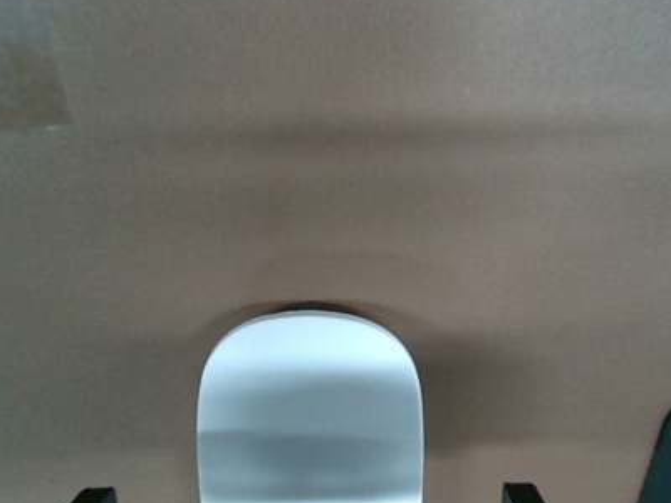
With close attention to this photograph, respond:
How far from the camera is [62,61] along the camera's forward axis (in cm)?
14.7

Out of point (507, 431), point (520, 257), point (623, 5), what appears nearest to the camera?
point (623, 5)

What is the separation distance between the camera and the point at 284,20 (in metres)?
0.14

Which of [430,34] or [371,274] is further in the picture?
[371,274]

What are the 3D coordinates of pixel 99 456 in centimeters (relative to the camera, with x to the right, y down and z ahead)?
(-6.8, 6.0, 19.0)

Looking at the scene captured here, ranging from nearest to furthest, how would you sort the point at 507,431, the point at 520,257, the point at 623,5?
the point at 623,5 → the point at 520,257 → the point at 507,431

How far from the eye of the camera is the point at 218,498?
0.18 m

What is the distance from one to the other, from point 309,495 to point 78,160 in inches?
4.17

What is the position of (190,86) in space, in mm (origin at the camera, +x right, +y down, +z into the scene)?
(-33, -38, 149)

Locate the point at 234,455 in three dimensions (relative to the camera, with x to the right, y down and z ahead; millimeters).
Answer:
(-27, 54, 173)

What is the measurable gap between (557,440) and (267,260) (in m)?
0.10

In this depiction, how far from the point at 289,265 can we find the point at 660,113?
0.10 meters

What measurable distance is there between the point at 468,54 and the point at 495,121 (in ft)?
0.06

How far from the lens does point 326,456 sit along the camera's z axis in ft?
0.57

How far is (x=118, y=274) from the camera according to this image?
0.550ft

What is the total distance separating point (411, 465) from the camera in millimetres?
175

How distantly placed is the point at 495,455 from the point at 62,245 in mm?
132

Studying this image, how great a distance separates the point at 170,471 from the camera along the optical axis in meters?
0.19

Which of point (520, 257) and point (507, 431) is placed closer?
point (520, 257)

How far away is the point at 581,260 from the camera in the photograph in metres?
0.16

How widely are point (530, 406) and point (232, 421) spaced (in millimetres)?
83

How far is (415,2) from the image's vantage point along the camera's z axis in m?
0.14
